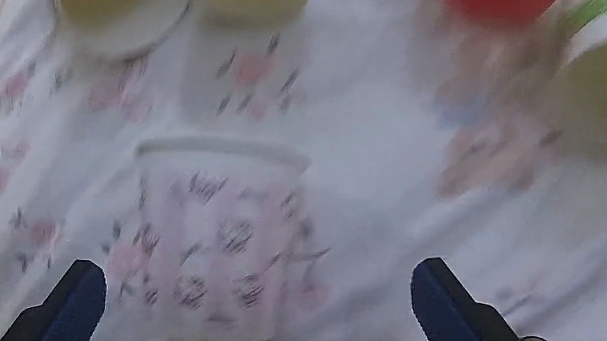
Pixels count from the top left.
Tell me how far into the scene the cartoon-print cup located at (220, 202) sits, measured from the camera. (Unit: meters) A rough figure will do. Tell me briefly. Looking through the camera, the cartoon-print cup located at (220, 202) is about 0.14 meters away.
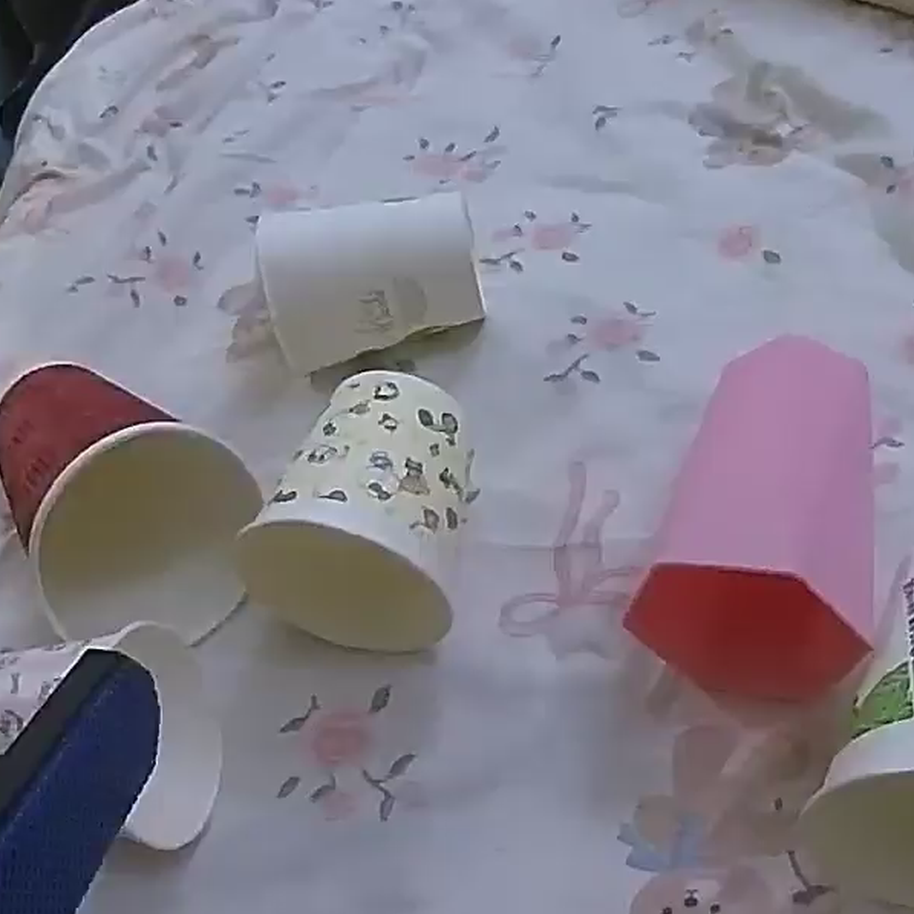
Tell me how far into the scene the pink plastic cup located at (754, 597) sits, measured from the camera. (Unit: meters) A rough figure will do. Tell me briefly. Looking through the camera, the pink plastic cup located at (754, 597) is about 0.23 meters away.
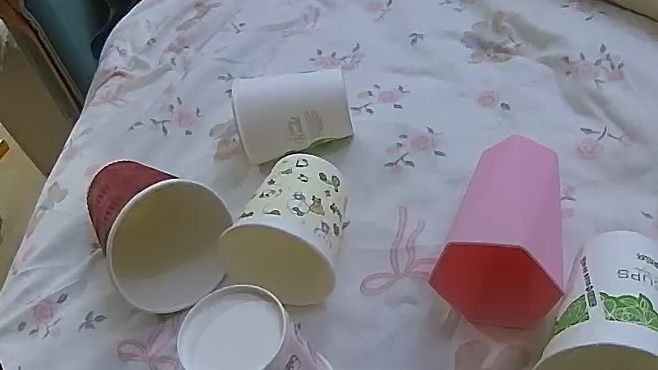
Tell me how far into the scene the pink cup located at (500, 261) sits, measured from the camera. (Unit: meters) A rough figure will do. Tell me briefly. Looking through the camera, the pink cup located at (500, 261) is about 0.23 meters away.
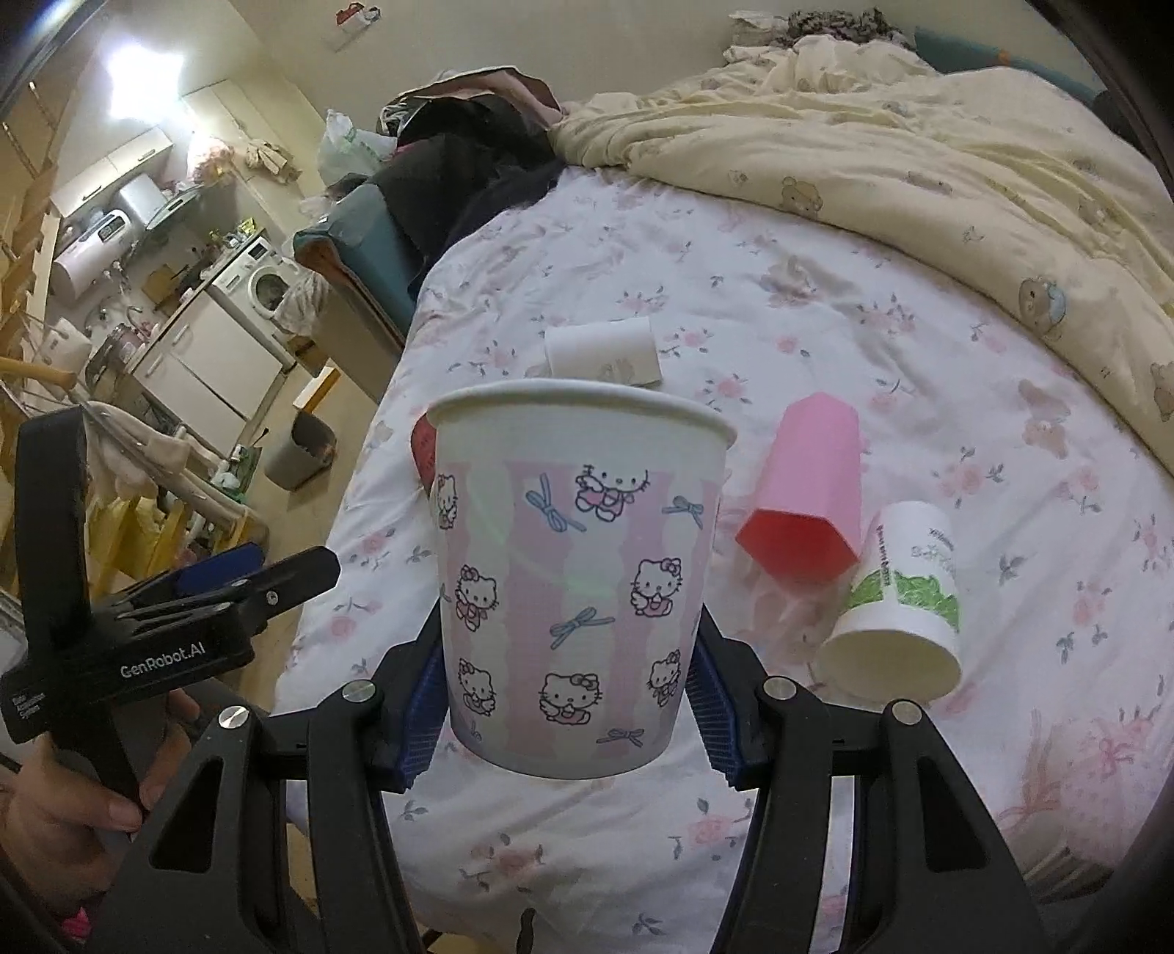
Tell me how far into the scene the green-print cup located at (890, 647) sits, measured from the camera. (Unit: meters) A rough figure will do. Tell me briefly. Looking through the camera, the green-print cup located at (890, 647) is about 0.14 meters away.
